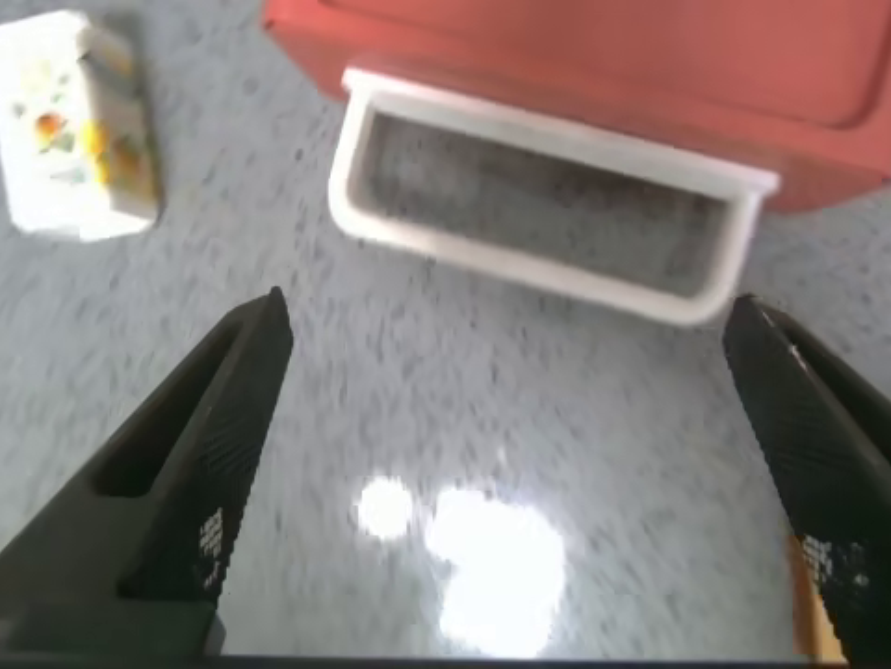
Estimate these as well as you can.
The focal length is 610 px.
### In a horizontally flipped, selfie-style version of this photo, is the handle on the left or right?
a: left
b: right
a

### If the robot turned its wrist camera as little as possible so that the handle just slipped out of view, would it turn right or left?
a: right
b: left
b

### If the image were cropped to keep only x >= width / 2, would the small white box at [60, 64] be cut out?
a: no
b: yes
b

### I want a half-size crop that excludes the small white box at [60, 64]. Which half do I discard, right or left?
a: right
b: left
b

